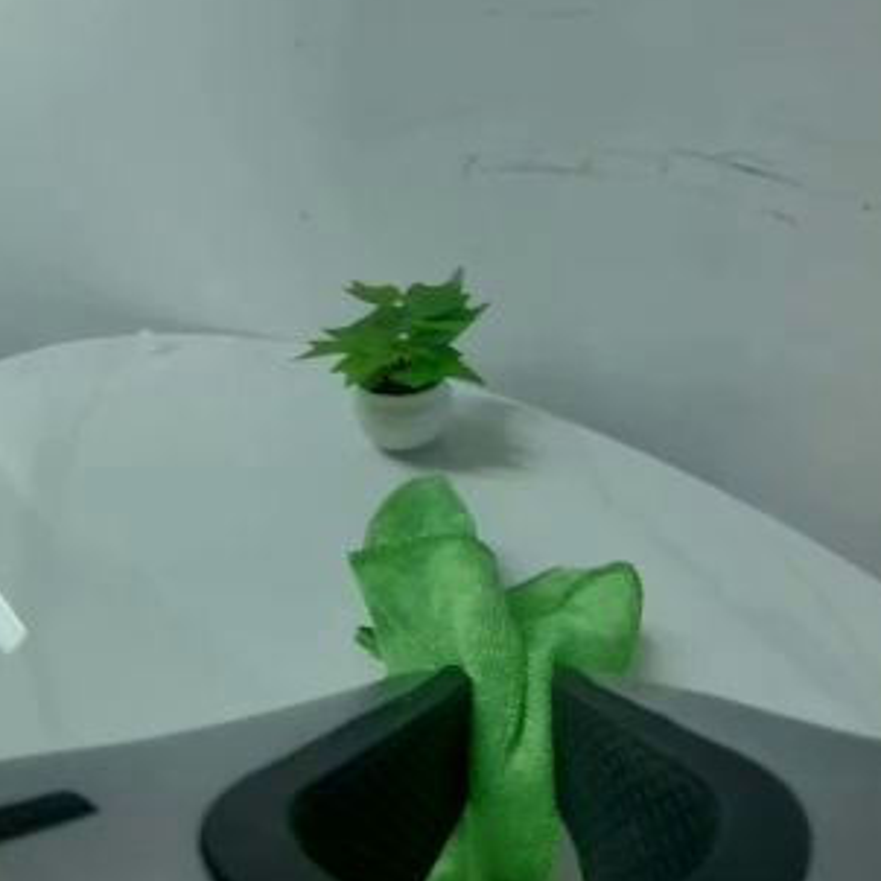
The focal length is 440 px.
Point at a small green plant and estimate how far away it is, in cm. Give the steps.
Position in the image: (398, 351)
Edge pixels: (309, 348), (465, 327)
Size in pixels = sqrt((465 - 309)^2 + (348 - 327)^2) = 157 px
Physical size ≈ 9.0 cm
Distance = focal length * physical size / size in pixels = 440 * 9.0 / 157 = 25.2 cm
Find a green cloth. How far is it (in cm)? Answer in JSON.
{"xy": [424, 567], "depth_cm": 12.5}
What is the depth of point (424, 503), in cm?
15.5
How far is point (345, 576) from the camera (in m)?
0.196
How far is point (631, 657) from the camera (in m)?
0.129
